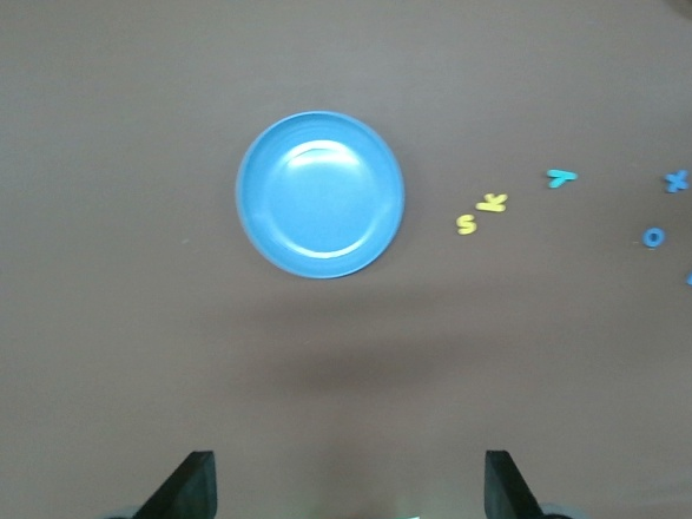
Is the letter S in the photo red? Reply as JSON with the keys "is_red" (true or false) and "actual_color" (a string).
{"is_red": false, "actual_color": "yellow"}
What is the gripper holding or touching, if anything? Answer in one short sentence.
The gripper isn't visibly holding or touching anything.
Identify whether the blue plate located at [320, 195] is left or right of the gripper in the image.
left
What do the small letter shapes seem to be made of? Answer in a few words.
Plastic or foam, it seems.
